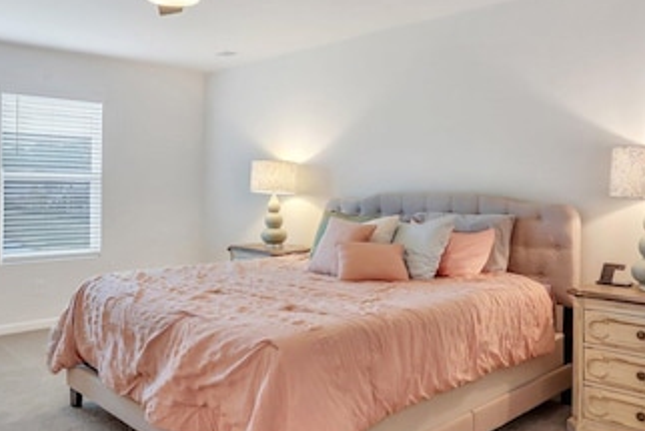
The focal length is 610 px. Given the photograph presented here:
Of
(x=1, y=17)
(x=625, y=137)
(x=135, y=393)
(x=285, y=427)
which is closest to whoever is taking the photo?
(x=285, y=427)

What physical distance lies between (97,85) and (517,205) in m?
3.97

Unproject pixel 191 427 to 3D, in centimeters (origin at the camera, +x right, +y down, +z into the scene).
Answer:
(-53, 85, 248)

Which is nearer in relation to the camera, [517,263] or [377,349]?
[377,349]

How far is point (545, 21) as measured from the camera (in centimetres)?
386

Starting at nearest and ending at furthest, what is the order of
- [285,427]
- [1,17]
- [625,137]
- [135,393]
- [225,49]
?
[285,427] → [135,393] → [625,137] → [1,17] → [225,49]

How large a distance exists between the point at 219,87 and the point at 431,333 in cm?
435

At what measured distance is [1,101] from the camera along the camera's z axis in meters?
5.08

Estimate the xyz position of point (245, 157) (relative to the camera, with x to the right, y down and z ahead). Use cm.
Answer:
(-79, -60, 609)

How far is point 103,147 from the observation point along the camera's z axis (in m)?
5.76

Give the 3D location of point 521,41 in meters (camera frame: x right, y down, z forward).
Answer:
(1.30, -1.15, 3.98)

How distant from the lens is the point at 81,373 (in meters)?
3.43

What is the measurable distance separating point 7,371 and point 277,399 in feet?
9.55

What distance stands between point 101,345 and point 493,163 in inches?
108

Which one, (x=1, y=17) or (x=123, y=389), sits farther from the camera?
(x=1, y=17)

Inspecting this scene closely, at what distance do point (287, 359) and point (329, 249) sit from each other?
171 cm

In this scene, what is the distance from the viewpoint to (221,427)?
2356 millimetres

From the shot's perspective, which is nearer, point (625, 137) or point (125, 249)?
point (625, 137)

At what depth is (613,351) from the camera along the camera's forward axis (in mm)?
3177

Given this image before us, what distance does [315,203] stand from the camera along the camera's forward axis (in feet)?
17.9

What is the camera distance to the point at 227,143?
6250mm

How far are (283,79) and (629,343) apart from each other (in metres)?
3.67

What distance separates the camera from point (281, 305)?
2857 millimetres
